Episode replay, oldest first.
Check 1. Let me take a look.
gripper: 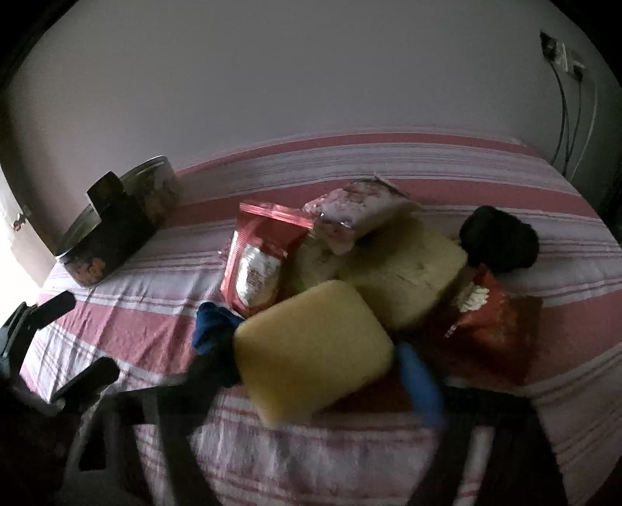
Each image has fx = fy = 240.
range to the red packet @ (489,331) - 3.7 inches.
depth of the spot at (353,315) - 3.9 inches.
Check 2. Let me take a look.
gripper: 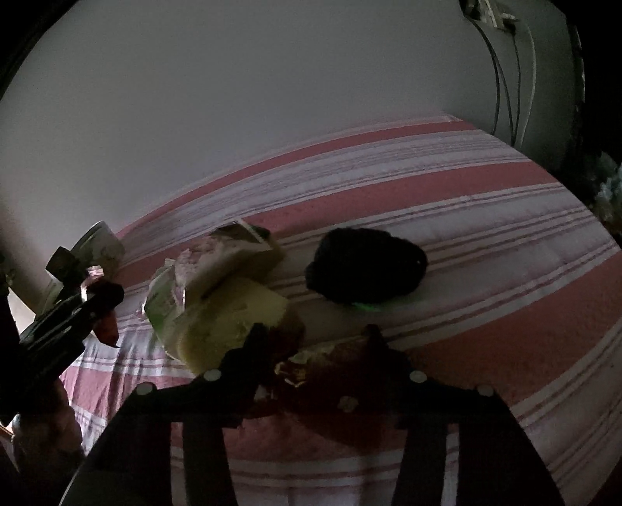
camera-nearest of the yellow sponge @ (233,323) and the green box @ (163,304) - The yellow sponge.
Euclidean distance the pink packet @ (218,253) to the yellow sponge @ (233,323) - 1.8 inches.
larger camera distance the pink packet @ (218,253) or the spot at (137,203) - The spot at (137,203).
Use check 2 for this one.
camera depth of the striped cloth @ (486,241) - 5.7 inches.
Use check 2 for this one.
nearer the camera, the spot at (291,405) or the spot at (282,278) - The spot at (291,405).
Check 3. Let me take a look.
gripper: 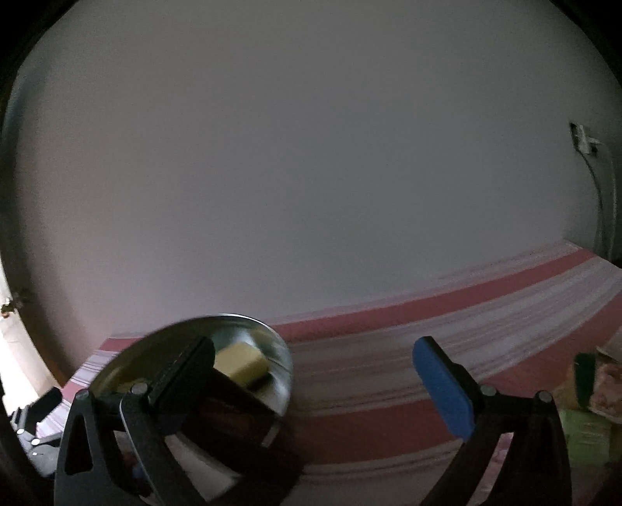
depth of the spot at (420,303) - 12.8 inches.
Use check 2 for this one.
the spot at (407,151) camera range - 10.6 inches.
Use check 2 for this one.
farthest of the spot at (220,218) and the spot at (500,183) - The spot at (220,218).
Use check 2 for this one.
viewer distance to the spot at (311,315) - 5.8 inches.
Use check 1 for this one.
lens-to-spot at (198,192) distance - 12.7 inches.
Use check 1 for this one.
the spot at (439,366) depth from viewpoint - 3.0 inches.
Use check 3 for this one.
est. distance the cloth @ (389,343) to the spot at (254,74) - 17.4 inches.
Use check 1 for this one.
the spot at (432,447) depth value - 3.2 inches.
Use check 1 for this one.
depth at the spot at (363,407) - 4.2 inches.
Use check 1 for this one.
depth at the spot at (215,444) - 3.9 inches.
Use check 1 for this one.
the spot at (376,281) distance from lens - 4.6 inches.
